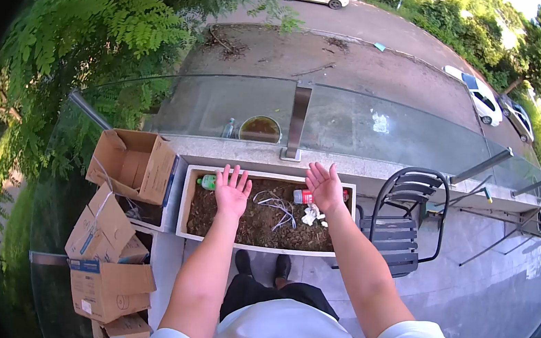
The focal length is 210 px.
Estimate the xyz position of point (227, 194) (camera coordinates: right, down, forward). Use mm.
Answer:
(-118, 69, 577)

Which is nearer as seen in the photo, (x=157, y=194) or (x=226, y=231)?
(x=226, y=231)

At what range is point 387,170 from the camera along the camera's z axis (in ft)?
3.903

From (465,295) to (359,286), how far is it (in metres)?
2.158

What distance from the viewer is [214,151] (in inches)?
47.74

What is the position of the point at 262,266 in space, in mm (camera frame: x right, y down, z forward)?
(-68, 698, 1415)

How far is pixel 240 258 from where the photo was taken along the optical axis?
1.389 metres

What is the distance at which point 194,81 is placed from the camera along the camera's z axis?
177.6cm

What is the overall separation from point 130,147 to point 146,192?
0.332 m

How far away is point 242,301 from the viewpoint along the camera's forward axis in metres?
0.590

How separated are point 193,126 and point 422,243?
7.262ft

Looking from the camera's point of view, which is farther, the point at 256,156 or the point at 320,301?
the point at 256,156

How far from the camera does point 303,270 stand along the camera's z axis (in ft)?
4.675

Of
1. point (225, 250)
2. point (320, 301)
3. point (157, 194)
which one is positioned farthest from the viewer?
point (157, 194)

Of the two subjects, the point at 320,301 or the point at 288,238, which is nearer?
the point at 320,301

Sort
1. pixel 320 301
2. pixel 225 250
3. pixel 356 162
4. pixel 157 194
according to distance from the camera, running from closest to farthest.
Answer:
1. pixel 225 250
2. pixel 320 301
3. pixel 157 194
4. pixel 356 162

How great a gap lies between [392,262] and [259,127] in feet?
4.143

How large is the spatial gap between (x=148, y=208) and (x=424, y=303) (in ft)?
7.684

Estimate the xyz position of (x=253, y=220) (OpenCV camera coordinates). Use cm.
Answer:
(-10.5, 30.6, 124.7)

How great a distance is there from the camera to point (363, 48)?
2.348 metres

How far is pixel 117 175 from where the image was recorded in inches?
46.47

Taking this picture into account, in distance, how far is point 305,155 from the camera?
1209 mm

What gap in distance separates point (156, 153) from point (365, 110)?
191.4cm
